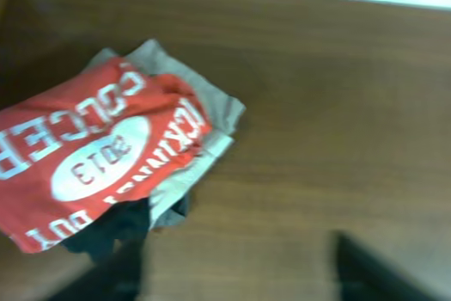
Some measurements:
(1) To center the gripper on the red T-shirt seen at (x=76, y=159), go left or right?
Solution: left
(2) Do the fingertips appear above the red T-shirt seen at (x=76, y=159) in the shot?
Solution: no
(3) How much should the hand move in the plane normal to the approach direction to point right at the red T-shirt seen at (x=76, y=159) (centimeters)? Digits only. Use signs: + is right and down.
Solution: (-18.6, 7.9)
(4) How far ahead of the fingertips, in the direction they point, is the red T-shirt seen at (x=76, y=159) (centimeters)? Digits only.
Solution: 20.5
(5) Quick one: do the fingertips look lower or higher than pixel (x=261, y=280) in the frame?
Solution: higher
